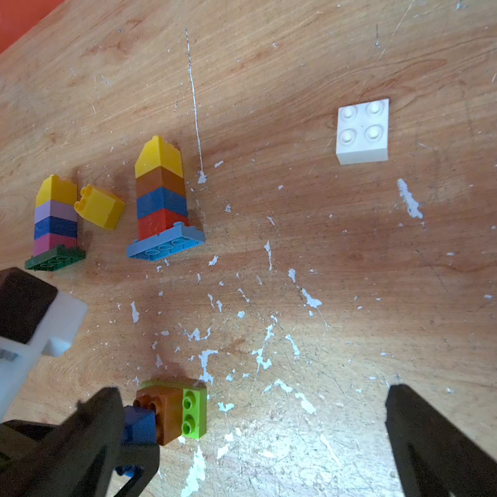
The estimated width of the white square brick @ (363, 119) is 3 cm.
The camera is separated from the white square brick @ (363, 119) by 19 cm.
